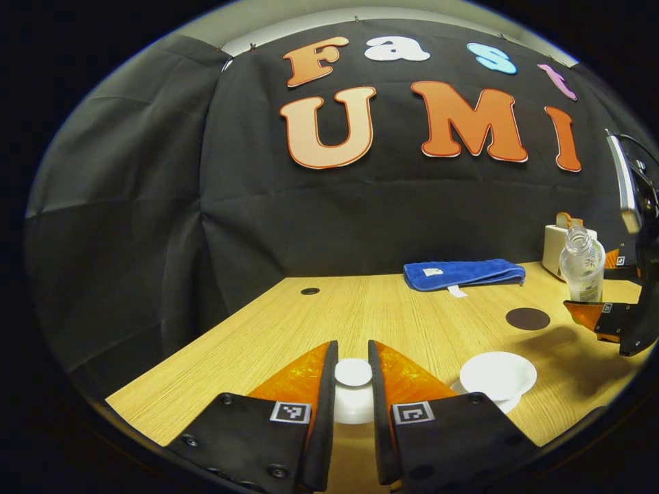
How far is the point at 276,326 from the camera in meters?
0.419

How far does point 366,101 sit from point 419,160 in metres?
0.272

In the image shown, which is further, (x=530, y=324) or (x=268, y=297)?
(x=268, y=297)

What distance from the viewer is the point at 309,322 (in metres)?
0.426

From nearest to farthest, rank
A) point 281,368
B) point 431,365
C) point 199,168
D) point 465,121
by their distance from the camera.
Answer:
point 431,365
point 281,368
point 465,121
point 199,168

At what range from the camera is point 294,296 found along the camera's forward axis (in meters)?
0.583

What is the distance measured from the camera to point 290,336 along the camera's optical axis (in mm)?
374

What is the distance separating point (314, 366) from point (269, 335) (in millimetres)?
317

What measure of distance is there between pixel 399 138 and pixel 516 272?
0.535m

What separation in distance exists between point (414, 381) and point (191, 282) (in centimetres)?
69.5

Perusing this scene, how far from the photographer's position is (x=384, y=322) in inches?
15.65

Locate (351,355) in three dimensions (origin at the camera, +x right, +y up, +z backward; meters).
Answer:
(0.030, -0.192, -0.303)

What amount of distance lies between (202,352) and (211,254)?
45.9cm

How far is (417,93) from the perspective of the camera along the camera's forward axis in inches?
18.54

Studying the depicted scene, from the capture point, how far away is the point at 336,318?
437 mm

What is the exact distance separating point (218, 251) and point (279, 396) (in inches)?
28.08

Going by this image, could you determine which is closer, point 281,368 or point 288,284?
point 281,368

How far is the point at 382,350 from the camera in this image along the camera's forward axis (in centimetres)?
12.2

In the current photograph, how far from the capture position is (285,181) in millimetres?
641

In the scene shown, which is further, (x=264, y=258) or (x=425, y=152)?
(x=264, y=258)

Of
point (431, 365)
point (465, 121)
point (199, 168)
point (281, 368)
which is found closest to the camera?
point (431, 365)

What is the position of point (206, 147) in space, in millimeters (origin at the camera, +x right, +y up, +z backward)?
(-445, 394, -613)

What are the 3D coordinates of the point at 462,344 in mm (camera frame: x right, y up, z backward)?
(208, -179, -270)
